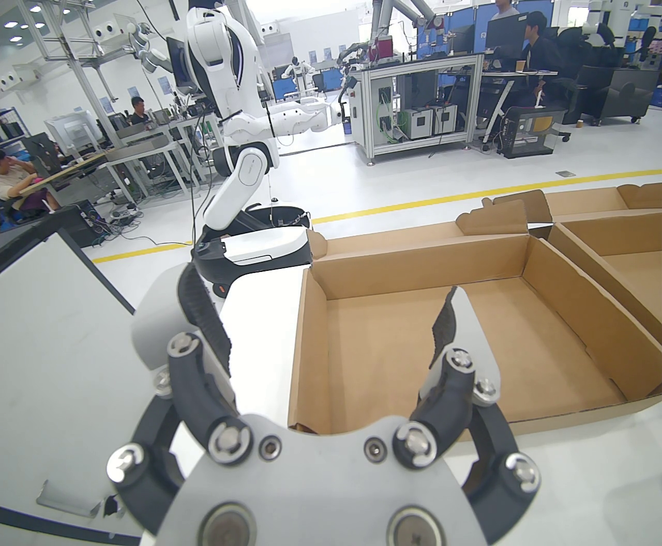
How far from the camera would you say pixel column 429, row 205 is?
Roughly 6.6 feet.
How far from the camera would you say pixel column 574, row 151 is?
Roughly 7.8 feet.
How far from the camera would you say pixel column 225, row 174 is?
Roughly 4.2 feet.
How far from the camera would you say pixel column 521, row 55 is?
Roughly 7.5 feet.
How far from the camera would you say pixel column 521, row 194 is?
Roughly 1.2 feet.
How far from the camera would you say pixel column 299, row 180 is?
Roughly 9.6 feet.
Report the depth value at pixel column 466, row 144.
Pixel column 466, row 144 sits about 9.6 feet away.
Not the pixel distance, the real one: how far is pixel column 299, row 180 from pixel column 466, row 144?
I get 6.8 feet.
